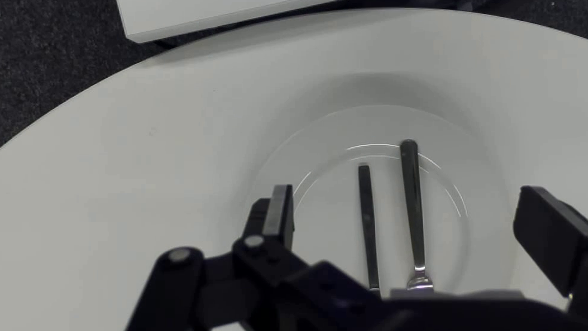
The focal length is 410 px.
Q: Say the depth of the point at 137,269. Say it as you would aloud.
A: forty centimetres
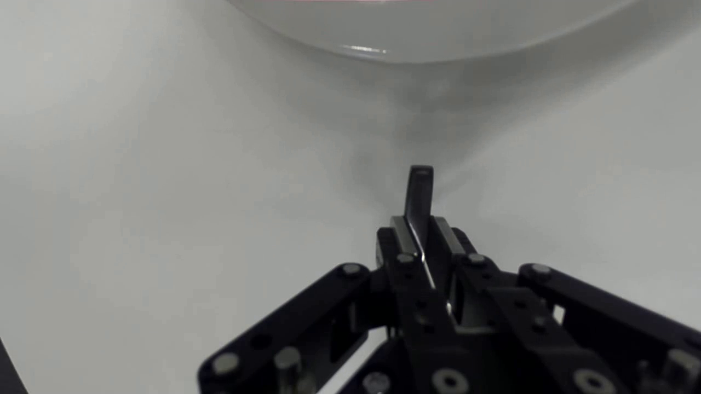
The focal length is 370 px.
Q: Say the depth of the point at 56,273. Say it as you would aloud.
A: twenty-eight centimetres
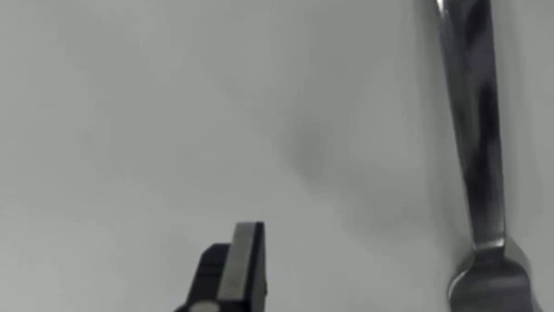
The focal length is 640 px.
Q: Say the depth of the point at 348,29. Say it as you would aloud.
A: seventeen centimetres
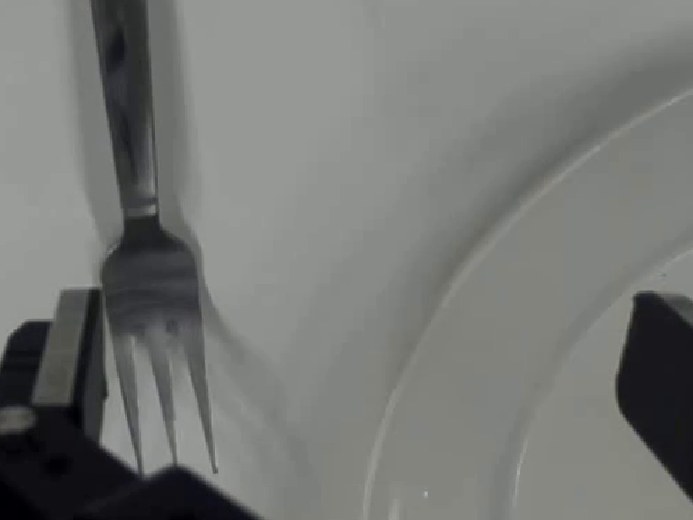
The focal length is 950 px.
Q: Say the depth of the point at 633,275. Say it as you would aloud.
A: twenty-six centimetres
